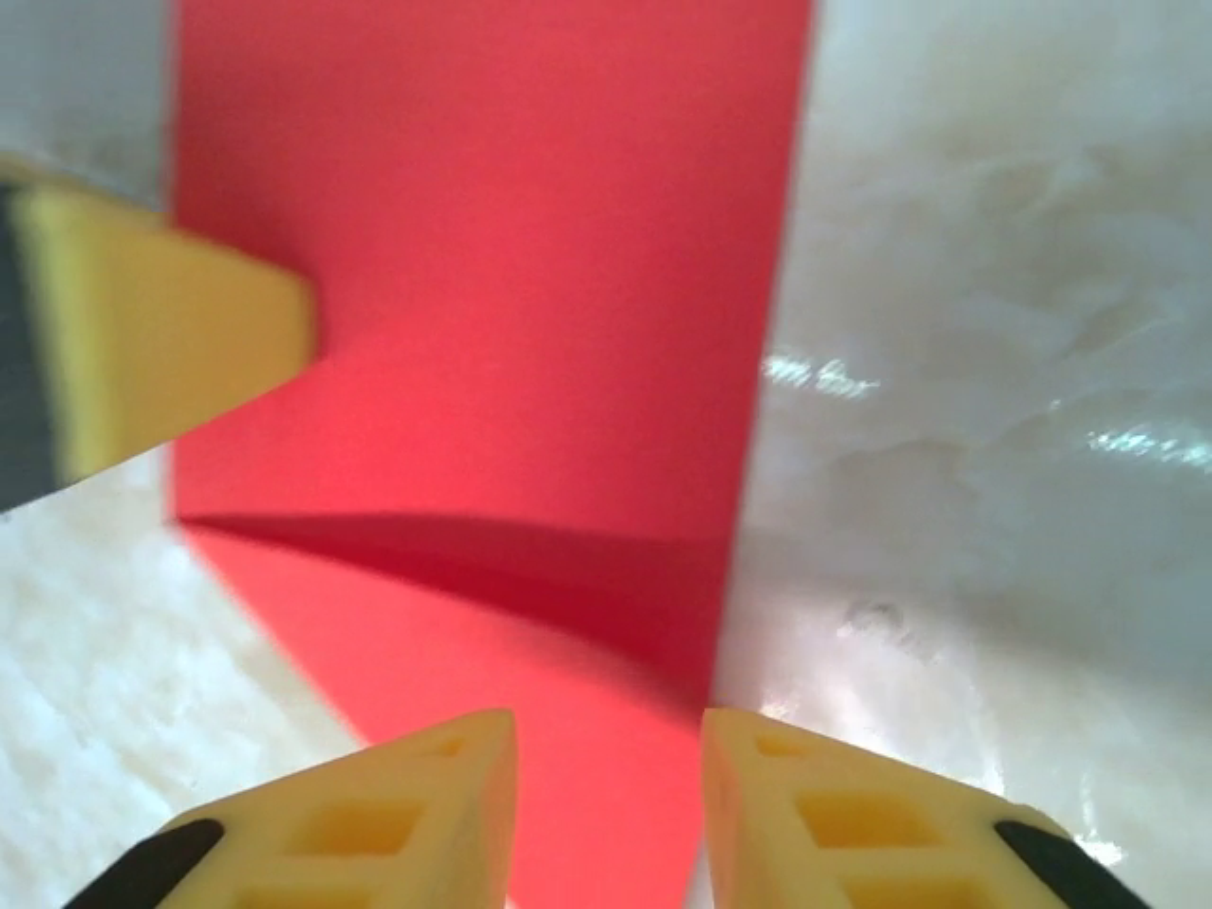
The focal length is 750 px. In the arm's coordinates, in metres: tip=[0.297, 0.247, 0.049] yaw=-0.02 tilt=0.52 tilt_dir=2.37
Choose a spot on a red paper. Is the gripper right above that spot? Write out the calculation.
Red paper: at (493, 285)
Going straight down, the gripper lands at: (700, 640)
Offset right in the picture ≈ -0.036 m
Offset up in the picture ≈ 0.062 m
Picture right, in the arm's axes = (cos(yaw), sin(yaw)) = (cos(-0.02), sin(-0.02)) = (1.000, -0.020)
Picture up, in the arm's axes = (-sin(yaw), cos(yaw)) = (0.020, 1.000)
Move = offset right * picture right + offset up * picture up = -0.036 * (1.000, -0.020) + 0.062 * (0.020, 1.000) = (-0.035, 0.063) m
Goal = tip + move = (0.297, 0.247) + (-0.035, 0.063) = (0.262, 0.310) m
Distance to move = sqrt((-0.035)^2 + 0.063^2) = 0.072 m
Lined up (within 0.02 m)? 0.072 >= 0.02, so no
